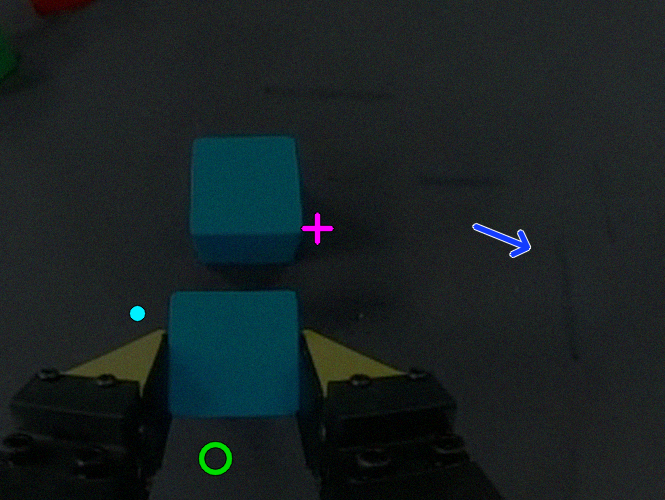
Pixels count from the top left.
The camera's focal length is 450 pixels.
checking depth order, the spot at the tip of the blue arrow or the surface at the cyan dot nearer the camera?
surface at the cyan dot
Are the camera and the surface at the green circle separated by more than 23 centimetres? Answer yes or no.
no
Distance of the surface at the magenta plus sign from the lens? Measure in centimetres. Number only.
15.0
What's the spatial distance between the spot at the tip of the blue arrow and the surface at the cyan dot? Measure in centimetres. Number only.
13.9
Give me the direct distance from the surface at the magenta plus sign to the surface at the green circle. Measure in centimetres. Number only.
8.1
